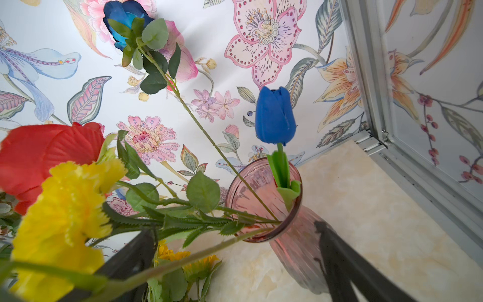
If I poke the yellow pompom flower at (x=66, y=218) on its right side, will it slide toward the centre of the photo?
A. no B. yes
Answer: A. no
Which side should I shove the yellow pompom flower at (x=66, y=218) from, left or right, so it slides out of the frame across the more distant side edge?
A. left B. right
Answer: A. left
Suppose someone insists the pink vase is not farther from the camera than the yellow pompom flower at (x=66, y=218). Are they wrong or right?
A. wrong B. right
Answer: A. wrong
